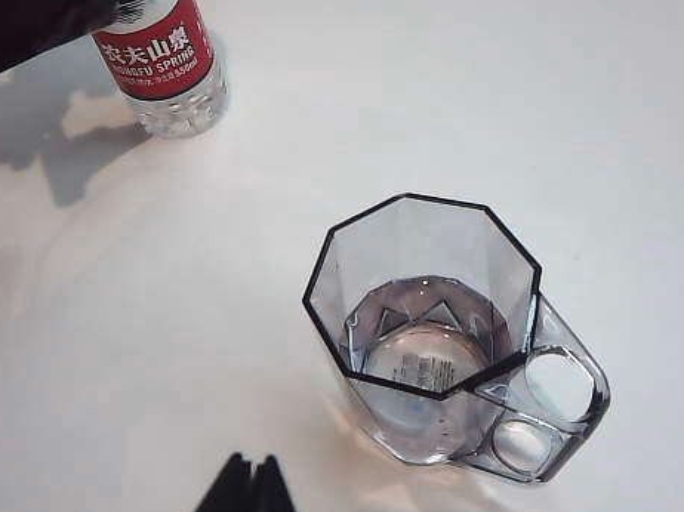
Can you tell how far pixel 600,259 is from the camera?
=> approx. 34.5 cm
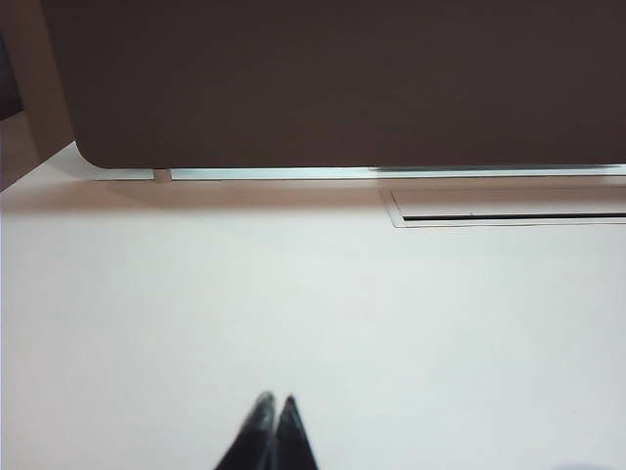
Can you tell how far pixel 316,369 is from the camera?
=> approx. 31.4 cm
